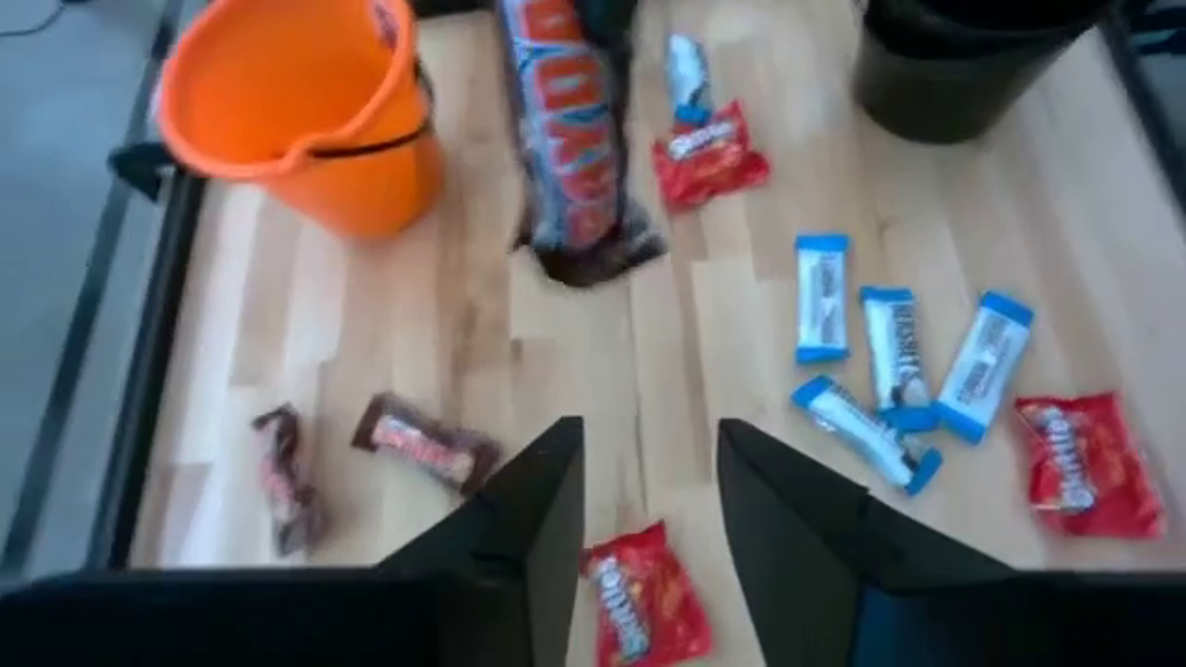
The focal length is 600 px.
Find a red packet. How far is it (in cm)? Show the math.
Pixel: (653, 621)
Edge pixels: (599, 615), (691, 585)
Span in pixels = √((691 − 599)² + (615 − 585)²) = 97 px
True span ≈ 5.6 cm
Depth = focal length × true span / span in pixels = 600 × 5.6 / 97 = 34.6 cm
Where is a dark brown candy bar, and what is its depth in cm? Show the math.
Pixel: (299, 519)
Edge pixels: (274, 410), (302, 548)
Span in pixels = √((302 − 274)² + (548 − 410)²) = 141 px
True span ≈ 9.6 cm
Depth = focal length × true span / span in pixels = 600 × 9.6 / 141 = 40.9 cm
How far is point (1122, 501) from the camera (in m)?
0.328
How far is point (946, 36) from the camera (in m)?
0.336
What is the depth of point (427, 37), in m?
0.538
